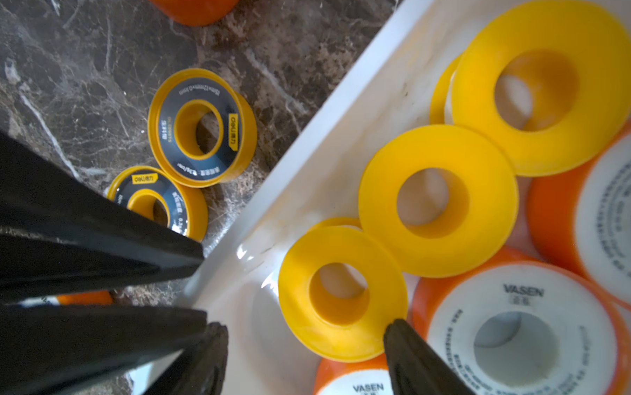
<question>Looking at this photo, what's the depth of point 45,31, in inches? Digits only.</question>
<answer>5.8</answer>
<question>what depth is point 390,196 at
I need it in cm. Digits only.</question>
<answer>9.9</answer>
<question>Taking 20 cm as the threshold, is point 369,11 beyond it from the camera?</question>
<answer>No.</answer>
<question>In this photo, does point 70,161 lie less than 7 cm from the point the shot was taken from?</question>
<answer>No.</answer>
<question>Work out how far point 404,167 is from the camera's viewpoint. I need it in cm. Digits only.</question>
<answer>9.7</answer>
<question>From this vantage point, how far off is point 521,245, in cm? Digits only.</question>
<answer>11.5</answer>
